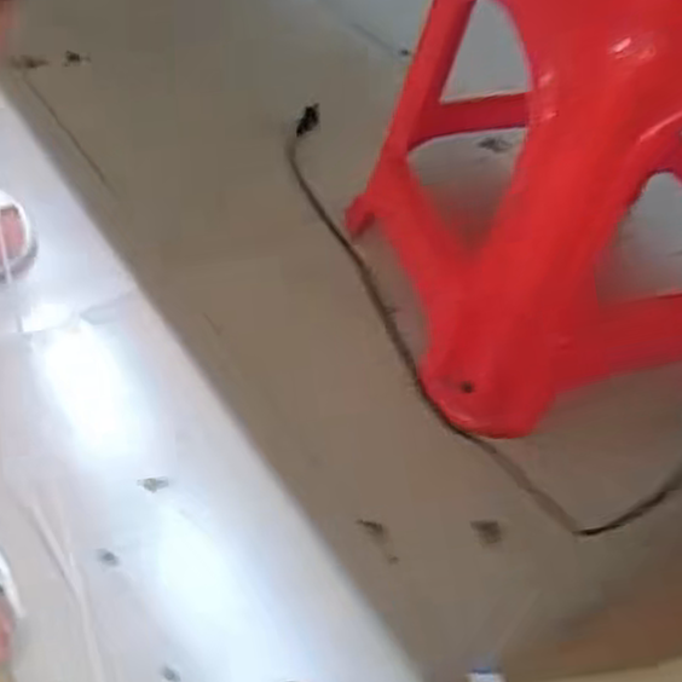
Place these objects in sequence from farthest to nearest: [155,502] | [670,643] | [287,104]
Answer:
[287,104]
[155,502]
[670,643]

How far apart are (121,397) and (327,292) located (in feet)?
0.92

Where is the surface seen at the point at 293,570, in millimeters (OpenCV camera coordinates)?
(-45, 207, 855)

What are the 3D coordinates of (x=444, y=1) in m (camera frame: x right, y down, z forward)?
(0.098, -0.326, 0.897)

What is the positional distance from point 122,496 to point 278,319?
0.962 ft

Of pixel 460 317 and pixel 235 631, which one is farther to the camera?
pixel 460 317

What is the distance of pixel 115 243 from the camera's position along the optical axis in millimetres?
1081

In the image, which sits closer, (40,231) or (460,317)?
(460,317)

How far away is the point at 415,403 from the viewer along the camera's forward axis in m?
0.98

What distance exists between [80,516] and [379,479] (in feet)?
0.94

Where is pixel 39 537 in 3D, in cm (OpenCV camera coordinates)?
(-27.2, 17.8, 81.7)

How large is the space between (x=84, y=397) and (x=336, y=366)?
0.27 meters

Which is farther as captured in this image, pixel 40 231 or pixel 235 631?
pixel 40 231

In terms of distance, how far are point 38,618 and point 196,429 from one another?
9.84 inches

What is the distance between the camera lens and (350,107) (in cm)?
123.5

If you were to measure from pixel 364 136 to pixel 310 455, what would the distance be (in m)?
0.47

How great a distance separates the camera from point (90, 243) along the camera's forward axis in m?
1.07

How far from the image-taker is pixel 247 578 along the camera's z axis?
84.2cm

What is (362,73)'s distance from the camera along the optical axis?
49.40 inches

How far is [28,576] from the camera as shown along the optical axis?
790mm

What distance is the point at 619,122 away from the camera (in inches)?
30.66

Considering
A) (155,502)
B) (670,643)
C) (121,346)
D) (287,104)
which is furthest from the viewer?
(287,104)

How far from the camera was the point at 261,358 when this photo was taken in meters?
1.03
